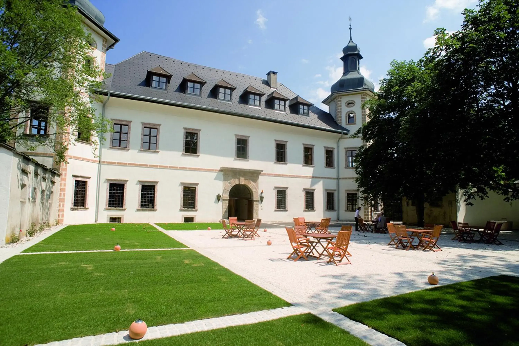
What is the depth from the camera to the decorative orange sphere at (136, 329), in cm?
357.0
